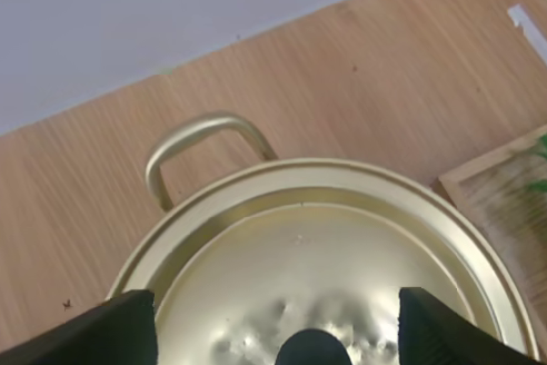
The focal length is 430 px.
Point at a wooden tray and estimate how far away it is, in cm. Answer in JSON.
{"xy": [518, 218], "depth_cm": 25.2}
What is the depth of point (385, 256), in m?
0.180
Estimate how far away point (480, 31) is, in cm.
30.2
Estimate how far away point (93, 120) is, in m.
0.268
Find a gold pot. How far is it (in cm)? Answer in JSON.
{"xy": [288, 246], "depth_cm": 18.1}
